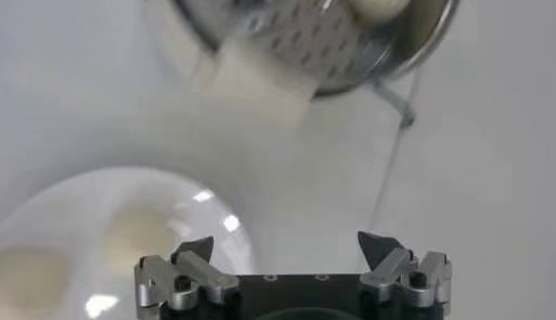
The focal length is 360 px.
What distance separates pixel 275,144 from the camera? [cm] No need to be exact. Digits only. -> 50
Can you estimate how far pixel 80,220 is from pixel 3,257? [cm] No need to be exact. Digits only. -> 8
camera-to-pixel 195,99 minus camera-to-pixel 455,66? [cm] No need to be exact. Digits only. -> -20
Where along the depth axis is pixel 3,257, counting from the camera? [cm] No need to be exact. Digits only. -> 35
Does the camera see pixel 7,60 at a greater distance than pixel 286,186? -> No
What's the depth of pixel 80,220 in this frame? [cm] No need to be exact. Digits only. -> 39
